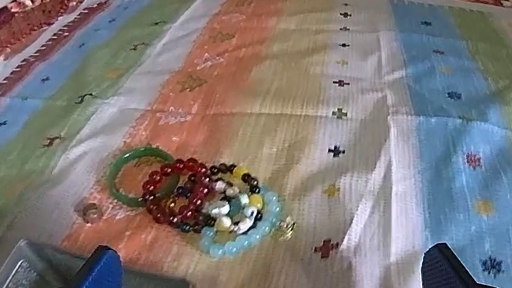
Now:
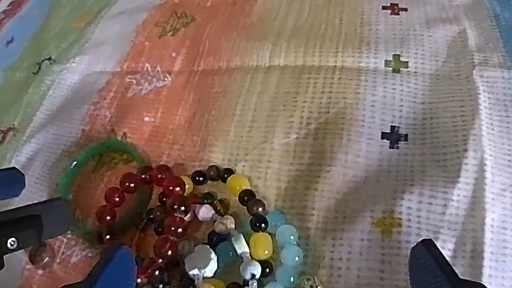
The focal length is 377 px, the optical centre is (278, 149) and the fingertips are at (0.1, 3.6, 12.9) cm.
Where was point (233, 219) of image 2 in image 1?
[238, 188]
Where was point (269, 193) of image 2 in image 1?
[259, 178]
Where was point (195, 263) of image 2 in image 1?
[215, 208]
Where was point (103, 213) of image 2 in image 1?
[147, 186]
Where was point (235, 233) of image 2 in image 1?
[240, 194]
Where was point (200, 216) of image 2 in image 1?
[216, 188]
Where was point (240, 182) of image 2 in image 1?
[242, 170]
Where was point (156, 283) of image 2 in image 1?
[184, 226]
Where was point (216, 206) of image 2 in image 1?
[225, 183]
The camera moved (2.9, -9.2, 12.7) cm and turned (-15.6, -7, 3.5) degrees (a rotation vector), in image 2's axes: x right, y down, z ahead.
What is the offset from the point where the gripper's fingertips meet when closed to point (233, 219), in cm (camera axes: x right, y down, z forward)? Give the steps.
Same point in image 1: (238, 188)
Lens distortion: small
Without the rotation = (238, 188) rotated by (15.6, 7, -3.5) degrees = (284, 86)
Shift in y = 86 - 219 = -133 px
Pixels from centre = 86 - 149 = -63 px
Depth = (focal length * move down - pixels from centre * move ahead) / shift = (377 * (-9.2) - (-63) * 12.7) / (-133) = (-3468.4 - (-800.1)) / (-133) = -2668.3 / (-133) = 20.1 cm
Right of the camera = (x - centre x) * depth / focal length = (233 - 278) * 20.1 / 377 = -2.4 cm
Down from the camera = (y - centre y) * depth / focal length = (219 - 149) * 20.1 / 377 = 3.7 cm
From the fingertips = (right, down, depth) - fingertips = (-2.4, 3.7, 20.1) - (0.1, 3.6, 12.9) = (-2.5, 0.1, 7.2) cm
Between the fingers? no
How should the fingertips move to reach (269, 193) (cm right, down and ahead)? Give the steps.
Same point in image 1: (259, 178)
Lens distortion: small
Without the rotation = (259, 178) rotated by (15.6, 7, -3.5) degrees = (304, 74)
Shift in y = 74 - 193 = -119 px
Pixels from centre = 74 - 149 = -75 px
Depth = (focal length * move down - pixels from centre * move ahead) / shift = (377 * (-9.2) - (-75) * 12.7) / (-119) = (-3468.4 - (-952.5)) / (-119) = -2515.9 / (-119) = 21.1 cm
Right of the camera = (x - centre x) * depth / focal length = (269 - 278) * 21.1 / 377 = -0.5 cm
Down from the camera = (y - centre y) * depth / focal length = (193 - 149) * 21.1 / 377 = 2.5 cm
From the fingertips = (right, down, depth) - fingertips = (-0.5, 2.5, 21.1) - (0.1, 3.6, 12.9) = (-0.6, -1.1, 8.2) cm
Between the fingers? no
